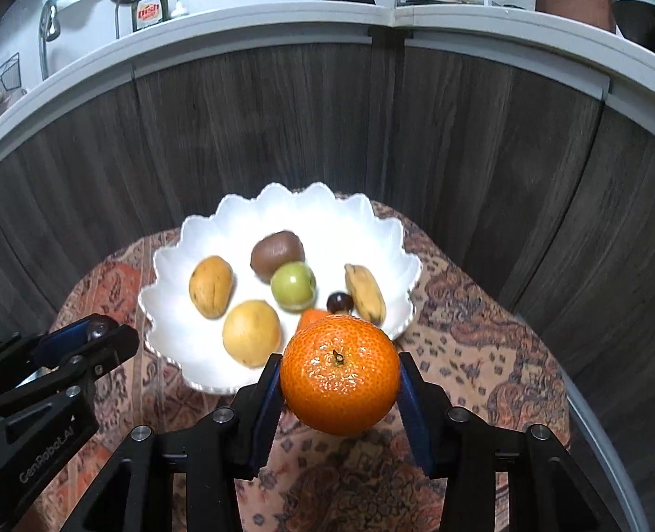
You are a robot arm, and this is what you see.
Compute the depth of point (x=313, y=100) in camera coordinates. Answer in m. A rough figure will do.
0.44 m
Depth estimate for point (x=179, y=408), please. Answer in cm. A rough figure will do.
23 cm
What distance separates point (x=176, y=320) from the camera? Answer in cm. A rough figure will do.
27 cm
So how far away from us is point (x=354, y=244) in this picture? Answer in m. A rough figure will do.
0.35 m
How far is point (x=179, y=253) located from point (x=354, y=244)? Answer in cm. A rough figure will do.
21 cm
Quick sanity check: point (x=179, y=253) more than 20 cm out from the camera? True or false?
true
